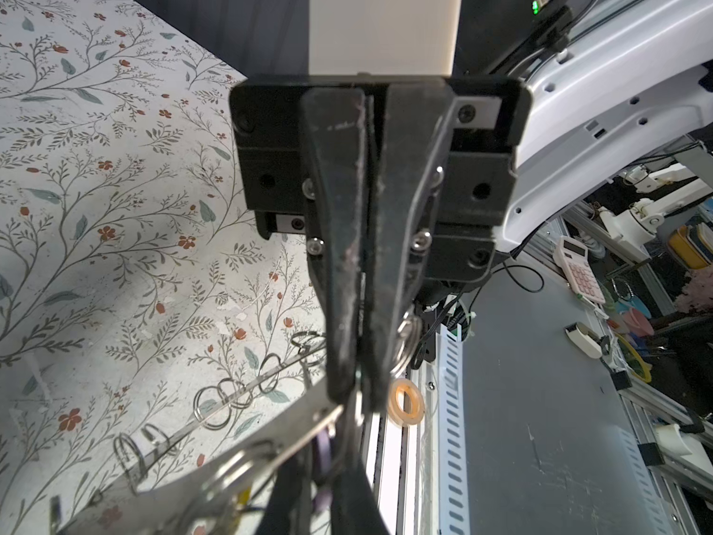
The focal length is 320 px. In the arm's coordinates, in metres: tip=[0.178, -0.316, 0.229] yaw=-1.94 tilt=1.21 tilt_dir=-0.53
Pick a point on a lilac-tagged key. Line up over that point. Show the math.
Lilac-tagged key: pixel (325, 458)
Going straight down, the gripper lands at: (202, 503)
Gap right in the picture: about -0.006 m (measured in the arm's xy plane; from this camera angle, the point appears right of the landing spot)
Gap up in the picture: about -0.009 m (measured in the arm's xy plane; from this camera angle, the point appears above the landing spot)
Picture right, in the arm's axes = (cos(yaw), sin(yaw)) = (cos(-1.94), sin(-1.94)) = (-0.361, -0.933)
Picture up, in the arm's axes = (-sin(yaw), cos(yaw)) = (0.933, -0.361)
Move = gap right * picture right + gap up * picture up = -0.006 * (-0.361, -0.933) + (-0.009) * (0.933, -0.361) = (-0.006, 0.009) m
Target = tip + move = (0.178, -0.316) + (-0.006, 0.009) = (0.172, -0.307) m
Distance to move = sqrt((-0.006)^2 + 0.009^2) = 0.011 m
Already lined up (within 0.02 m)? 0.011 < 0.02, so yes
